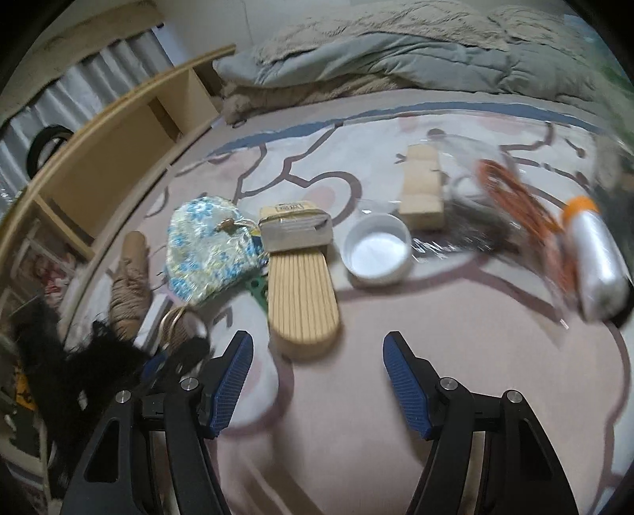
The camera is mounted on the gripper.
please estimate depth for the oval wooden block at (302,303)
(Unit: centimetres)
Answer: 15 centimetres.
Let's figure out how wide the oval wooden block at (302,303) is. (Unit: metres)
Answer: Around 0.04 metres, I'd say.
